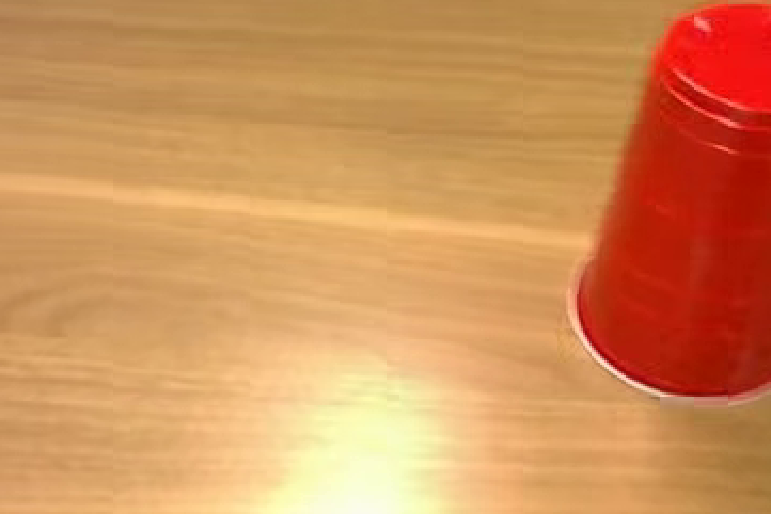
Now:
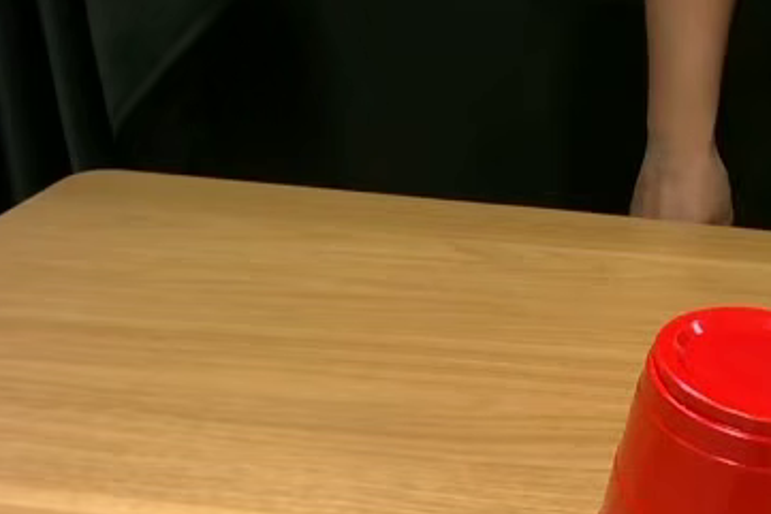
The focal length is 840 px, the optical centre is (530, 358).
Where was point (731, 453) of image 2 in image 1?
[726, 141]
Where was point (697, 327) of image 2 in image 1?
[701, 23]
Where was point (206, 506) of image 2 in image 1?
[256, 197]
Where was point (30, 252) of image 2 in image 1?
out of view
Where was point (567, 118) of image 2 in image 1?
out of view
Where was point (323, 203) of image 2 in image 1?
out of view
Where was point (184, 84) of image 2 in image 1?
out of view
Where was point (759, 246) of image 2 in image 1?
out of view
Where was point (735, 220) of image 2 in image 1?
out of view
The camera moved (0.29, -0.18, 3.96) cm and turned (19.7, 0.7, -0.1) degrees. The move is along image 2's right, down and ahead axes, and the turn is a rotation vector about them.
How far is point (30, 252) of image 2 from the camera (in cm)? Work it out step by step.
Match in image 1: out of view, so can't triangulate
Depth by eye ≈ 50.5 cm
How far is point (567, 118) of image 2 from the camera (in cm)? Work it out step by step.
Match in image 1: out of view, so can't triangulate
Depth by eye ≈ 69.7 cm
